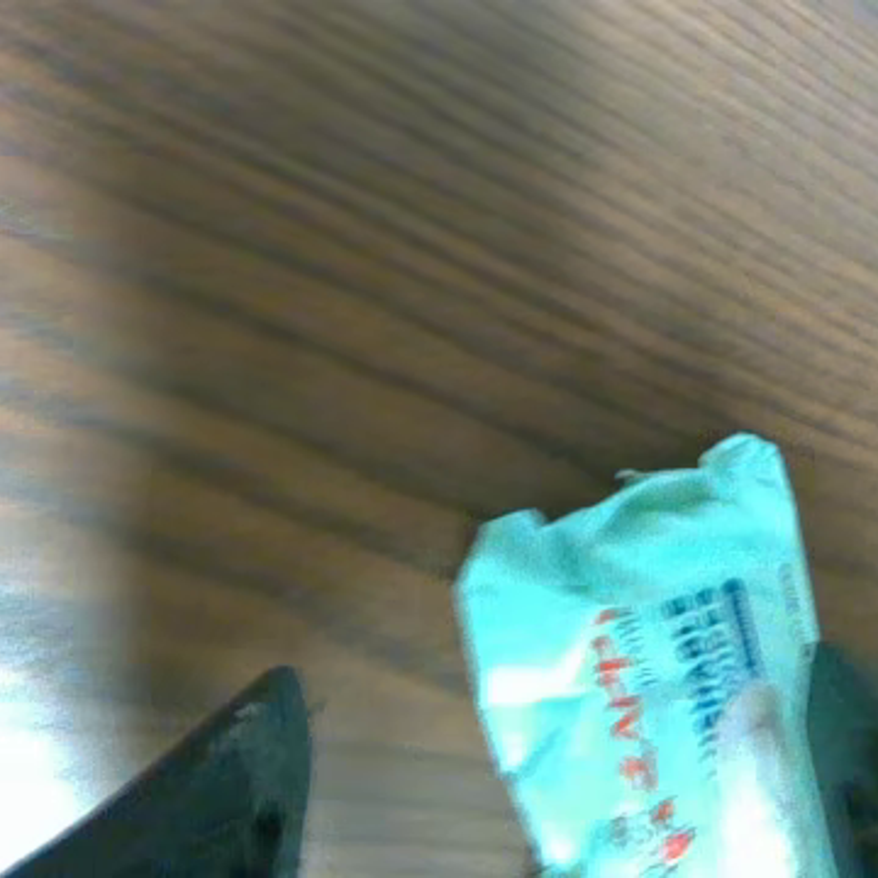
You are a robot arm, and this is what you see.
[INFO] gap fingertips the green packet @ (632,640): 3.8 centimetres
